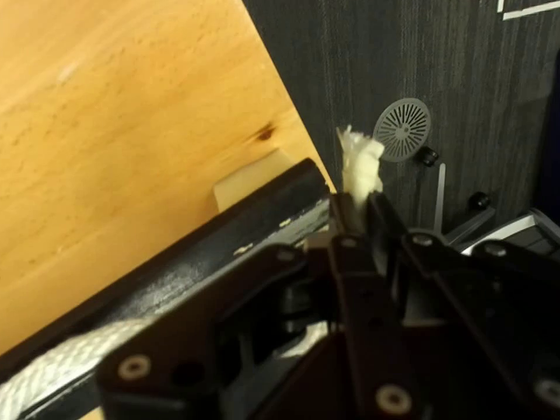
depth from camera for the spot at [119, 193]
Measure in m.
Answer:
0.274 m.
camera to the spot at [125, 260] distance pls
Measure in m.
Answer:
0.298 m.
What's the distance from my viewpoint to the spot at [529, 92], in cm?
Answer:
149.7 cm.
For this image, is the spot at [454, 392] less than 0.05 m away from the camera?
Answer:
Nope.
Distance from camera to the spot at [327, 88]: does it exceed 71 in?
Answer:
Nope.
